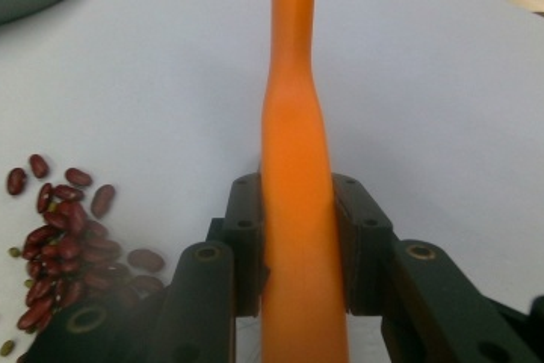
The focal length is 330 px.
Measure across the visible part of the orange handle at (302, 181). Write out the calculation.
Physical size: about 1.9 cm
Endpoints: (263, 181), (331, 181)
Apparent size = 331 - 263 = 68 px
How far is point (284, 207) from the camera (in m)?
0.09
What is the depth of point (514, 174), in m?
0.17
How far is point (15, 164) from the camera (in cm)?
17.6
